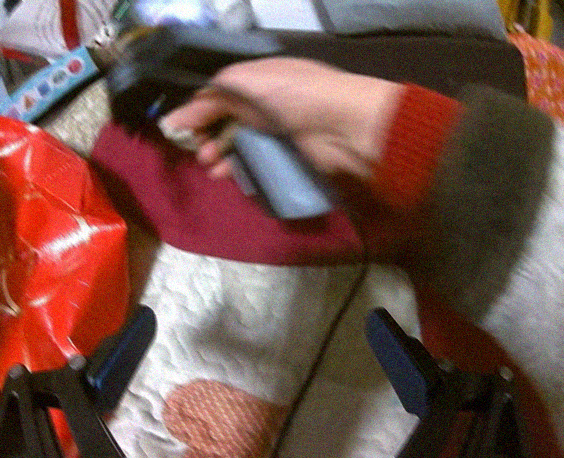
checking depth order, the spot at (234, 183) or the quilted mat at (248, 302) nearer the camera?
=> The quilted mat at (248, 302)
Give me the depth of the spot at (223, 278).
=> About 20.1 cm
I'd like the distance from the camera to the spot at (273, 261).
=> About 21.4 cm
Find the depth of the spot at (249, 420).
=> About 14.0 cm
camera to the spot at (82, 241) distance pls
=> About 14.2 cm
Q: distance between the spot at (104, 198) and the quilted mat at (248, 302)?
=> About 14.0 cm
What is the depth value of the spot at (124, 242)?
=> About 16.0 cm
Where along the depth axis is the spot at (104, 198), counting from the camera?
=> About 15.8 cm
